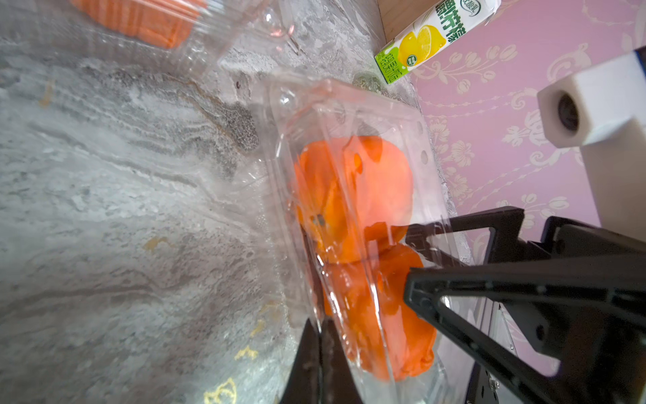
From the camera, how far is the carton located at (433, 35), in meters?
Roughly 0.283m from the viewpoint.
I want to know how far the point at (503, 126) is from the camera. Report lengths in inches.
Depth: 16.7in.
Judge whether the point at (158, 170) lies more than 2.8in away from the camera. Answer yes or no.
yes
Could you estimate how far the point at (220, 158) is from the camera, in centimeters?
13.4cm or so.
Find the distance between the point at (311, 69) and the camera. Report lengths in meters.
The camera is 0.218m from the point at (311, 69).
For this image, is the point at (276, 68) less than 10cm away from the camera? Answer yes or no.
no
